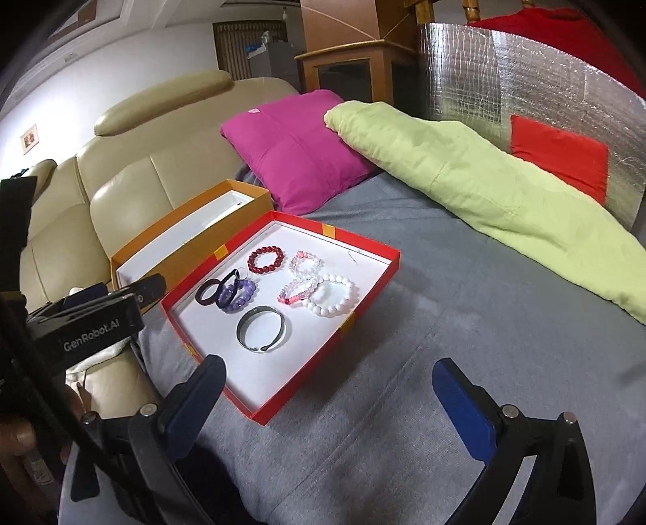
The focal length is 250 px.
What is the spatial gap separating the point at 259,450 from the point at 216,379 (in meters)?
0.158

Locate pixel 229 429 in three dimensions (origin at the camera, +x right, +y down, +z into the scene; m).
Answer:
(-0.102, 0.151, 0.211)

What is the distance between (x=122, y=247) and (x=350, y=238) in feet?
1.640

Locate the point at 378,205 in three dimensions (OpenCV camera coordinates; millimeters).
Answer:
(101, -154, 460)

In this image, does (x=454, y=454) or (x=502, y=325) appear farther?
(x=502, y=325)

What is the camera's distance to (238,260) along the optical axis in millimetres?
394

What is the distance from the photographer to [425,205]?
44.5 cm

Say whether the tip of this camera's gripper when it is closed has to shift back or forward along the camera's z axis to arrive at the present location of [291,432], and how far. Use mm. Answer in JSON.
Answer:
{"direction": "forward", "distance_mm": 74}

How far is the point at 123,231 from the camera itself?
45.9 cm

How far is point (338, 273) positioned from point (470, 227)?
273mm

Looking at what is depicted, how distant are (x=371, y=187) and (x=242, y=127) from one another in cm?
35.5

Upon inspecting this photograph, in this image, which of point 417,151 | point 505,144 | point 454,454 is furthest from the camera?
point 505,144

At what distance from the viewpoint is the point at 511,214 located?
0.323 metres

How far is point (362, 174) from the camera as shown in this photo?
516 millimetres

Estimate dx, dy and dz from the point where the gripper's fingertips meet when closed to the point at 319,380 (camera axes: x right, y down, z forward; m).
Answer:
(-0.009, 0.060, 0.107)

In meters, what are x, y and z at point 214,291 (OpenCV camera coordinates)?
(-0.171, 0.011, 0.351)

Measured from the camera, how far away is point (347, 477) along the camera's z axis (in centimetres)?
16.7

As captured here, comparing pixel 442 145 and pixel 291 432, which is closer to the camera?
pixel 291 432

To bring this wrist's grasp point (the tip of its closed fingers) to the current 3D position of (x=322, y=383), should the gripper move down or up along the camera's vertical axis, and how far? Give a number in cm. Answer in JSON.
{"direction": "down", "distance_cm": 6.2}

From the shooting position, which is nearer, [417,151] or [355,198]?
[417,151]

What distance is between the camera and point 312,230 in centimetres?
39.6

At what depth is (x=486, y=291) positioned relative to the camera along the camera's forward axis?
289 millimetres

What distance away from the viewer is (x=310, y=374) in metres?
0.238

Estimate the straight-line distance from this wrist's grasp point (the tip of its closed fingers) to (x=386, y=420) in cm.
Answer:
12.5

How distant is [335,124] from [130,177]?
1.762ft

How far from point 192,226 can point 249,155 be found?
0.679 ft

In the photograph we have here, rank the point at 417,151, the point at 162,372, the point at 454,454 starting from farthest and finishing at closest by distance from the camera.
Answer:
the point at 417,151 → the point at 162,372 → the point at 454,454
